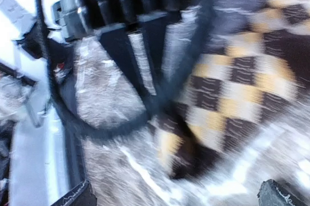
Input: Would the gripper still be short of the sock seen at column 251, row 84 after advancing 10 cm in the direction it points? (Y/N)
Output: N
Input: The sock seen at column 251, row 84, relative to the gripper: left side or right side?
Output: right
